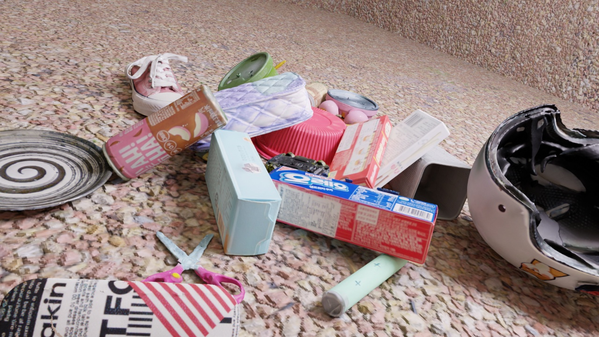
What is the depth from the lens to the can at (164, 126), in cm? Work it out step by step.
Opposite edges: (109, 164), (218, 102)
Physical span parallel to the image plane ≈ 15.7 cm
Span in pixels = √((218 − 109)² + (164 − 102)²) = 125 px
Focal length ≈ 430 px
Distance = focal length × physical span / span in pixels = 430 × 15.7 / 125 = 54.0 cm
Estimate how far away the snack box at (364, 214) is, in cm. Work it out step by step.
Opposite edges: (270, 177), (435, 220)
Physical span parallel to the image plane ≈ 20.7 cm
Span in pixels = √((435 − 270)² + (220 − 177)²) = 171 px
Distance = focal length × physical span / span in pixels = 430 × 20.7 / 171 = 52.1 cm
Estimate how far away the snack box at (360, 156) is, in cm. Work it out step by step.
Opposite edges: (384, 115), (363, 186)
Physical span parallel to the image plane ≈ 11.3 cm
Span in pixels = √((384 − 363)² + (186 − 115)²) = 74 px
Distance = focal length × physical span / span in pixels = 430 × 11.3 / 74 = 65.7 cm
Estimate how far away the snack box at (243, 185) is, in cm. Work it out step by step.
Opposite edges: (226, 129), (259, 254)
Physical span parallel to the image plane ≈ 15.7 cm
Span in pixels = √((259 − 226)² + (254 − 129)²) = 129 px
Distance = focal length × physical span / span in pixels = 430 × 15.7 / 129 = 52.3 cm
